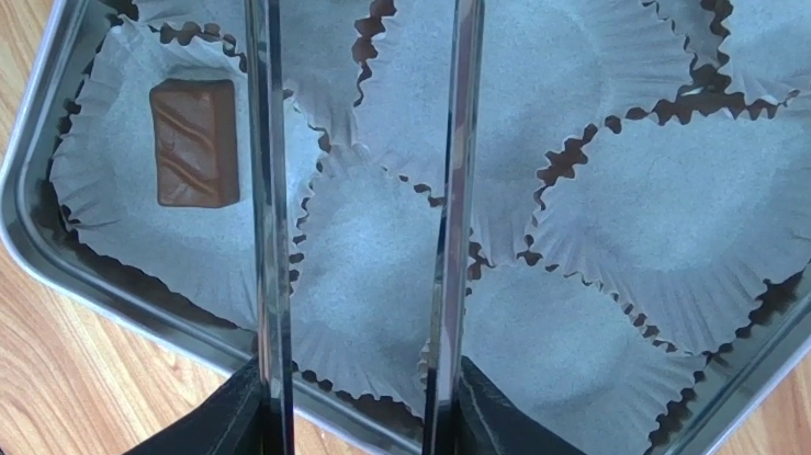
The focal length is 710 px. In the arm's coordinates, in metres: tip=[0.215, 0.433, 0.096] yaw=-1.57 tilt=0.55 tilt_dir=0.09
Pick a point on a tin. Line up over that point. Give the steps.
Tin: pixel (37, 204)
Where the gripper would land: (366, 296)
Error right in the image: about -0.084 m
Error up in the image: about 0.026 m
Image right, in the arm's axes = (cos(yaw), sin(yaw)) = (cos(-1.57), sin(-1.57)) = (0.001, -1.000)
Image up, in the arm's axes = (-sin(yaw), cos(yaw)) = (1.000, 0.001)
Move = error right * image right + error up * image up = -0.084 * (0.001, -1.000) + 0.026 * (1.000, 0.001) = (0.026, 0.084) m
New position = tip + move = (0.215, 0.433) + (0.026, 0.084) = (0.241, 0.517) m
Length of the move = sqrt(0.026^2 + 0.084^2) = 0.088 m
Already lined up (within 0.02 m)? 0.088 >= 0.02, so no
